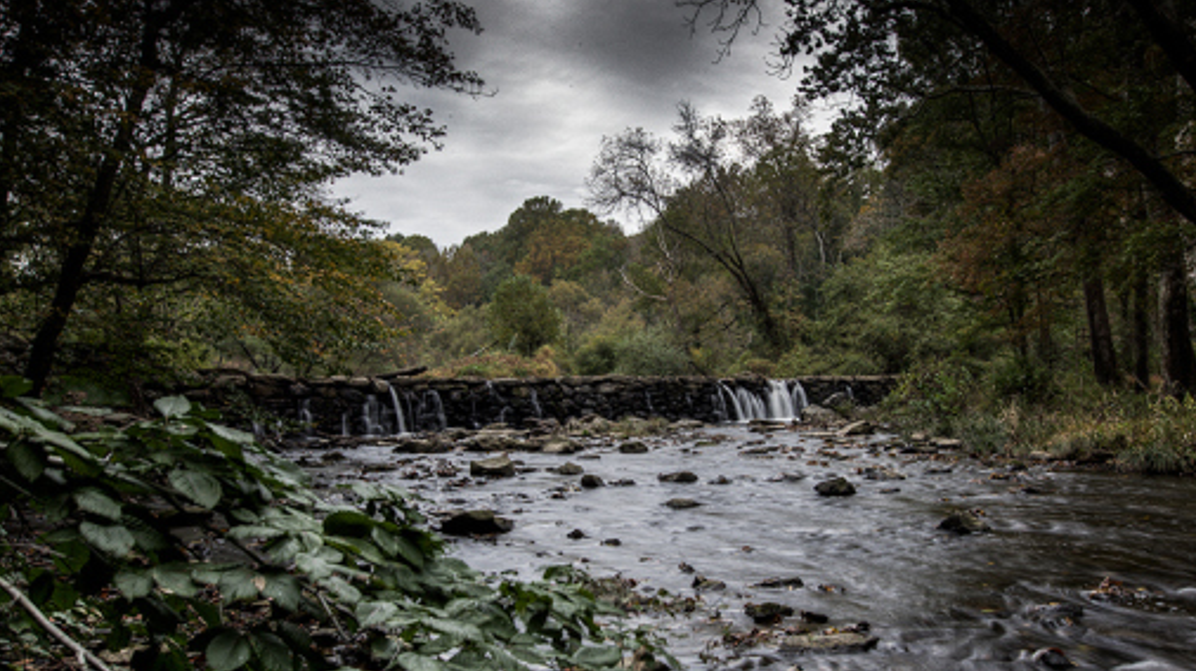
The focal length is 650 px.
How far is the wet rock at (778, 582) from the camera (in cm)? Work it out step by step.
Edge pixels: (753, 584), (803, 584)
Actual size ~ 34.0 cm
Apparent size = 803 - 753 = 50 px
Distance from the camera = focal length * actual size / apparent size = 650 * 34.0 / 50 = 442.0 cm
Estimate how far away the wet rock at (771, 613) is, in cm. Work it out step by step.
Edge pixels: (744, 613), (793, 610)
Actual size ~ 27.3 cm
Apparent size = sqrt((793 - 744)**2 + (613 - 610)**2) = 49 px
Distance from the camera = focal length * actual size / apparent size = 650 * 27.3 / 49 = 362.1 cm
